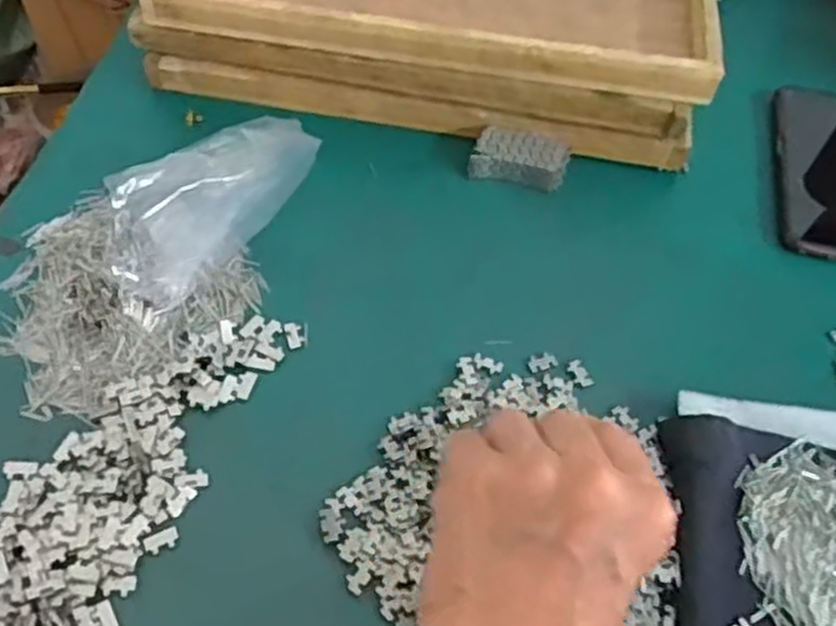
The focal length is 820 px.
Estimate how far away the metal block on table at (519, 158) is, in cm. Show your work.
Edges: (472, 150), (567, 167)
Physical span ≈ 6.8 cm
Span in pixels = sqrt((567 - 472)^2 + (167 - 150)^2) = 97 px
Depth = focal length * physical span / span in pixels = 820 * 6.8 / 97 = 57.5 cm
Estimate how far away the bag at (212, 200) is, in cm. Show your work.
Edges: (130, 221), (321, 143)
Physical span ≈ 13.0 cm
Span in pixels = sqrt((321 - 130)^2 + (221 - 143)^2) = 206 px
Depth = focal length * physical span / span in pixels = 820 * 13.0 / 206 = 51.7 cm
